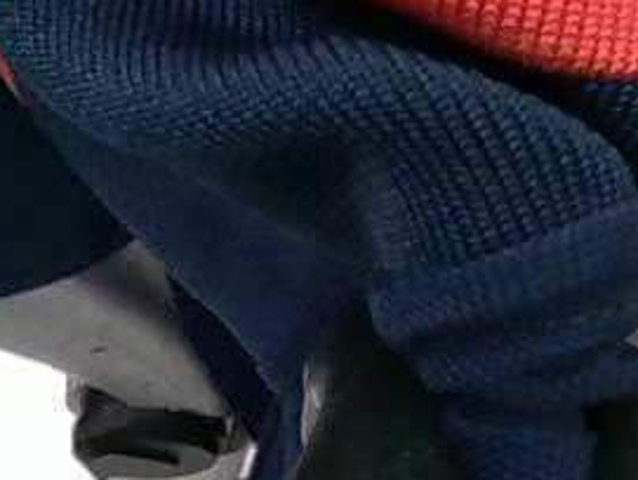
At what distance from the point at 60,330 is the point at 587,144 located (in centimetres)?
29.0

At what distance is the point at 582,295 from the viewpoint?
0.060 m

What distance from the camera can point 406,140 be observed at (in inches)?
2.41

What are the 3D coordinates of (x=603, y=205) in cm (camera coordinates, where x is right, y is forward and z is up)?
(1.8, 6.1, 0.2)

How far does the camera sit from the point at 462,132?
6.0 centimetres

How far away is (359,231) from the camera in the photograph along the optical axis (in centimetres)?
6.6

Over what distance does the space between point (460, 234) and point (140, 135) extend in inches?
1.06

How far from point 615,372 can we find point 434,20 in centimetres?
2.6

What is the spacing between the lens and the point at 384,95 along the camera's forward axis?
0.062 meters

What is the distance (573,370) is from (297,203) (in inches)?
0.88

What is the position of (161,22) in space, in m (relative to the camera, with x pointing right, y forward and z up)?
(-0.011, 0.072, 0.016)

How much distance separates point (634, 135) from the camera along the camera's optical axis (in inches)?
2.48

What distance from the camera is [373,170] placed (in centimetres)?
6.3

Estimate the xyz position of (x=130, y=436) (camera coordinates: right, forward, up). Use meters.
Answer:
(-0.088, 0.445, -0.093)

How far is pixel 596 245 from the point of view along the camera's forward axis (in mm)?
60

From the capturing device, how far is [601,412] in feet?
0.207
